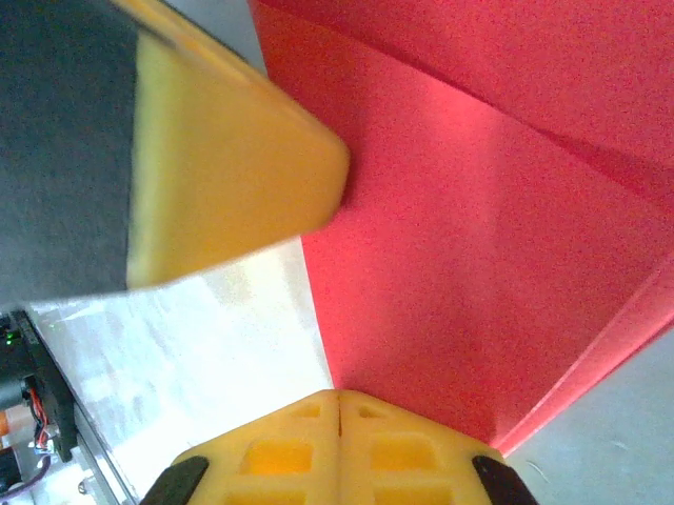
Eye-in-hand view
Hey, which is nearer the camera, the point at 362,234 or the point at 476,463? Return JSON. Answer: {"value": "point at 476,463"}
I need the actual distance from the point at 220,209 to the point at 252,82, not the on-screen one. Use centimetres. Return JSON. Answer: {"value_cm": 2.0}
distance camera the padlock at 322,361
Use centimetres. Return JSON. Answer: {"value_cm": null}
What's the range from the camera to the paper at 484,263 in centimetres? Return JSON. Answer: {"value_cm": 6.6}
